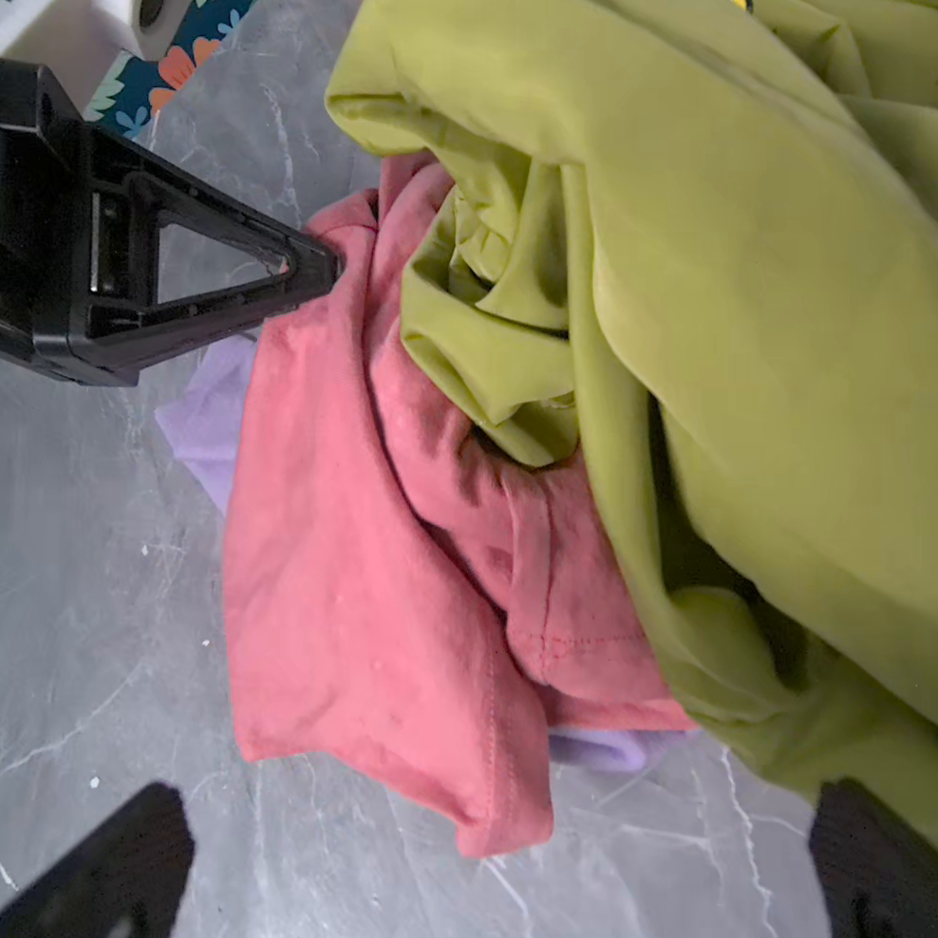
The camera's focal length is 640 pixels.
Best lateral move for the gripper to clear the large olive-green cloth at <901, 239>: left.
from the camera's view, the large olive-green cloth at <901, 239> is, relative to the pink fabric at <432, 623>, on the right.
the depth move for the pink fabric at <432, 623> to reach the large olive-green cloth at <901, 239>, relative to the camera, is closer
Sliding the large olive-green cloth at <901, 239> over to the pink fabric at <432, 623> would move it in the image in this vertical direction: down.
